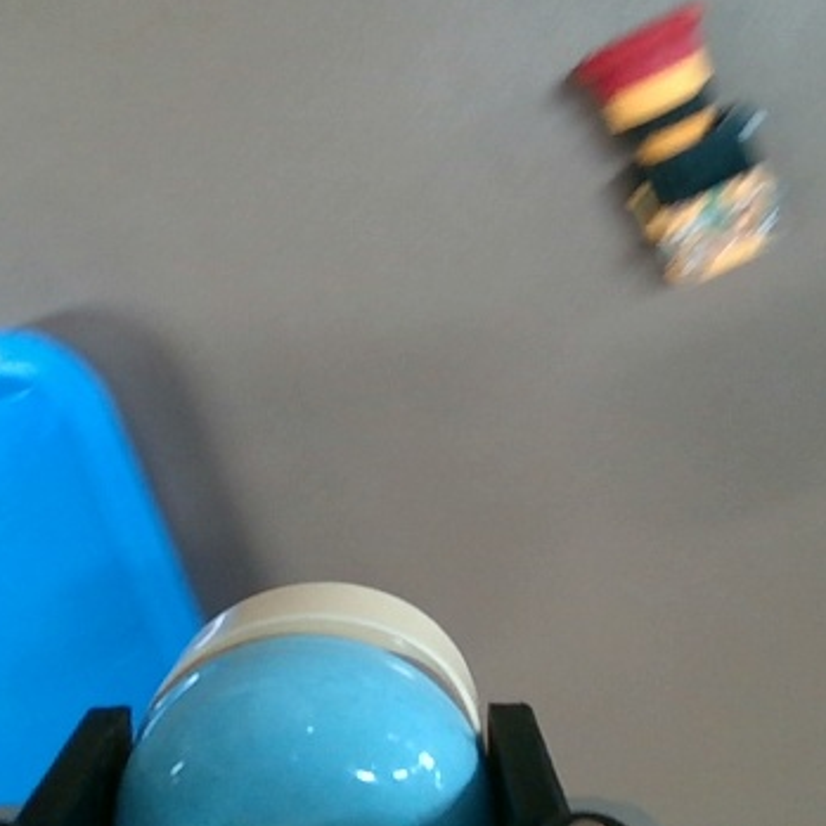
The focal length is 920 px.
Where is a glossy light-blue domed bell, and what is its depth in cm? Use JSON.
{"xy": [304, 777], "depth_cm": 12.1}
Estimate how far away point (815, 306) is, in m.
0.311
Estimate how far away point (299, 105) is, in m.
0.305
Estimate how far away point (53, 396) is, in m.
0.323
